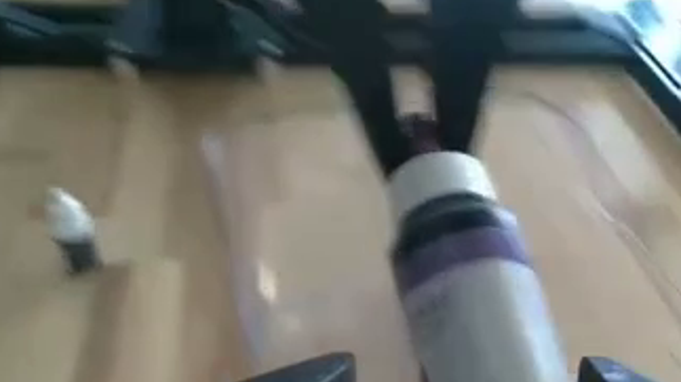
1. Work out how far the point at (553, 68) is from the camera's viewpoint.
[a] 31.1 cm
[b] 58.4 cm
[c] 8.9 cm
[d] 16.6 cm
[b]
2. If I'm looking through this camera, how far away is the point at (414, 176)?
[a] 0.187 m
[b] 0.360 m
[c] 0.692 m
[a]
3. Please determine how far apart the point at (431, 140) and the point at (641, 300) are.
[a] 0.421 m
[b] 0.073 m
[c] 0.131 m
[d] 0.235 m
[d]
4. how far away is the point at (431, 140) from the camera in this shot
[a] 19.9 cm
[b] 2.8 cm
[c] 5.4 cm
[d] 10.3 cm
[a]
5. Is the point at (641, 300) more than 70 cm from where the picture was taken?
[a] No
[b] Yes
[a]
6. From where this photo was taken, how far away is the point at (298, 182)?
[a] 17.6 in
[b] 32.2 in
[a]
